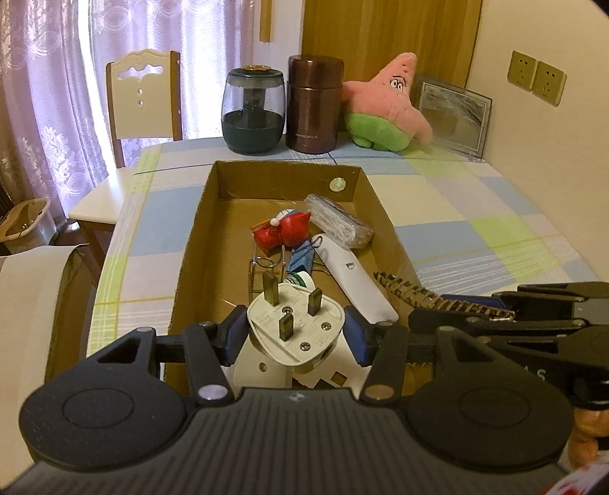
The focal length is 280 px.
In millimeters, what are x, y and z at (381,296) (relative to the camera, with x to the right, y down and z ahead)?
(90, 58, 288)

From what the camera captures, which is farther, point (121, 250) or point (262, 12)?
point (262, 12)

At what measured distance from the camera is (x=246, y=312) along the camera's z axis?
140mm

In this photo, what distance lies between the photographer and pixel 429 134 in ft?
1.864

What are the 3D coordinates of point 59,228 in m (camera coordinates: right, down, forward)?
(-1.491, -0.085, 1.320)

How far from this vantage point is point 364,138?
573mm

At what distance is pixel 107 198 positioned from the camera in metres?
0.929

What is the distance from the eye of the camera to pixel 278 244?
336 millimetres

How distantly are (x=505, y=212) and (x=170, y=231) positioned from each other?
0.605 m

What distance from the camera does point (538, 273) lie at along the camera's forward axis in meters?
0.342

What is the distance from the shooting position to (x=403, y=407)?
0.055 m

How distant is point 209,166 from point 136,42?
1.072 meters

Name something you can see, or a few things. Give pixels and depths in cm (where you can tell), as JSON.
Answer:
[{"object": "chair", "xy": [143, 103], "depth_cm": 94.5}, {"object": "pink starfish plush", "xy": [385, 103], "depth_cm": 50.8}, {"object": "dark glass jar", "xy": [253, 110]}, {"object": "checked tablecloth", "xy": [476, 229], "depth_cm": 41.4}, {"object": "open cardboard box", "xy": [190, 244], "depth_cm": 25.4}, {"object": "brown canister", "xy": [314, 105], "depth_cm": 49.2}]

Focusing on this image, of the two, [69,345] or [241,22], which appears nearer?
[69,345]

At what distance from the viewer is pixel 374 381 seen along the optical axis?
0.065 meters

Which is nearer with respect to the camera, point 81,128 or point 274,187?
point 274,187

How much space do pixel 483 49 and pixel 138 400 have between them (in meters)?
0.916

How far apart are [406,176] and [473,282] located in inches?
10.32
